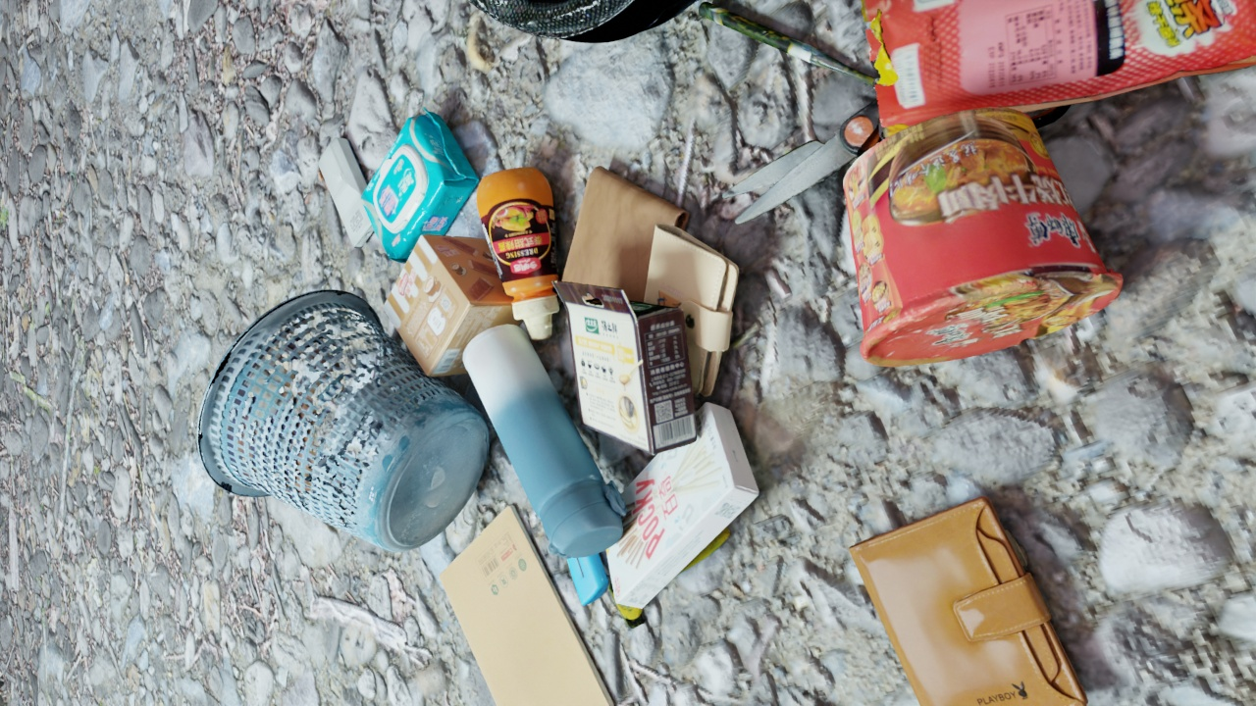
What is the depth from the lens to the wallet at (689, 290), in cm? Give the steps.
Opposite edges: (712, 248), (694, 390)
Actual span parallel to the image plane ≈ 10.9 cm
Span in pixels = √((712 - 694)² + (390 - 248)²) = 143 px
Focal length ≈ 900 px
Depth = focal length × actual span / span in pixels = 900 × 10.9 / 143 = 68.6 cm
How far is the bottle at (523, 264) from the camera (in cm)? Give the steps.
Opposite edges: (507, 169), (549, 337)
Actual span parallel to the image plane ≈ 15.2 cm
Span in pixels = √((549 - 507)² + (337 - 169)²) = 173 px
Depth = focal length × actual span / span in pixels = 900 × 15.2 / 173 = 79.1 cm
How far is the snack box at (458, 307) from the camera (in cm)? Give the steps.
Opposite edges: (446, 235), (446, 376)
Actual span parallel to the image plane ≈ 13.1 cm
Span in pixels = 376 - 235 = 141 px
Depth = focal length × actual span / span in pixels = 900 × 13.1 / 141 = 83.6 cm
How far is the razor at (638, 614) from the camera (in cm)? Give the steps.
Opposite edges: (608, 591), (731, 533)
Actual span parallel to the image plane ≈ 10.9 cm
Span in pixels = √((731 - 608)² + (591 - 533)²) = 136 px
Depth = focal length × actual span / span in pixels = 900 × 10.9 / 136 = 72.1 cm
